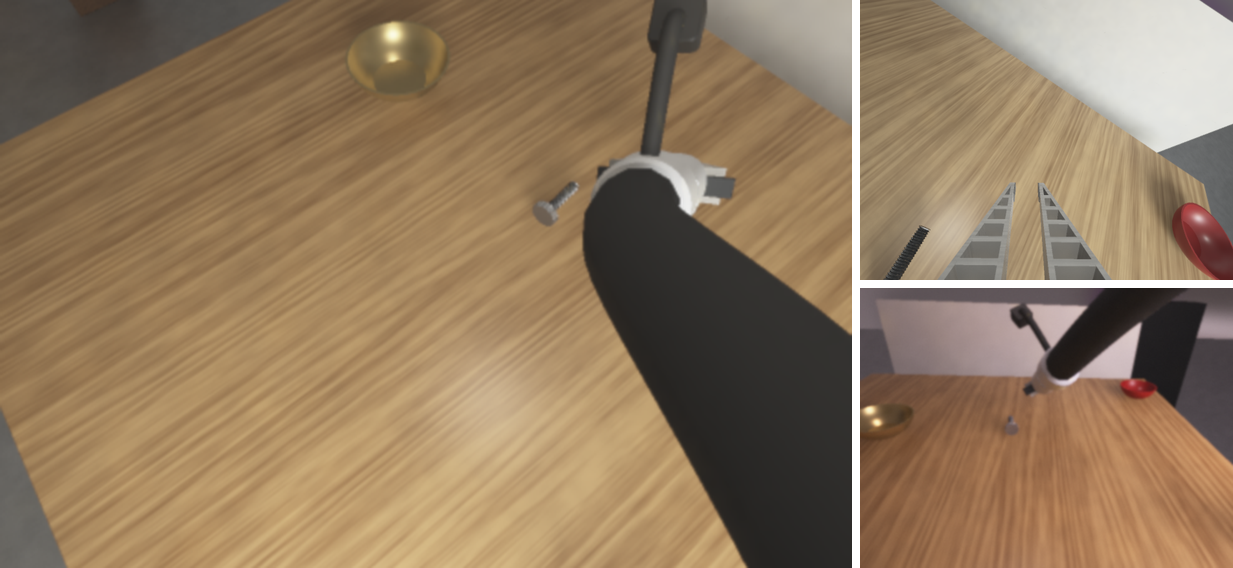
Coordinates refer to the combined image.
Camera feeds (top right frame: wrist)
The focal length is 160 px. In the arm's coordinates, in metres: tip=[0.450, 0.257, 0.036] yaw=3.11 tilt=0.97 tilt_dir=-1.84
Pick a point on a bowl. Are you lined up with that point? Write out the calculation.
Bowl: at (1204, 242)
Where the gripper would land if lowered vertically: (1014, 193)
Gap right in the picture: about 0.332 m
Gap up in the picture: about -0.057 m
Picture right, in the arm's axes = (cos(yaw), sin(yaw)) = (cos(3.11), sin(3.11)) = (-1.000, 0.032)
Picture up, in the arm's axes = (-sin(yaw), cos(yaw)) = (-0.032, -1.000)
Move = gap right * picture right + gap up * picture up = 0.332 * (-1.000, 0.032) + (-0.057) * (-0.032, -1.000) = (-0.330, 0.068) m
New position = tip + move = (0.450, 0.257) + (-0.330, 0.068) = (0.120, 0.325) m
Length of the move = sqrt((-0.330)^2 + 0.068^2) = 0.337 m
Lined up (within 0.02 m)? 0.337 >= 0.02, so no
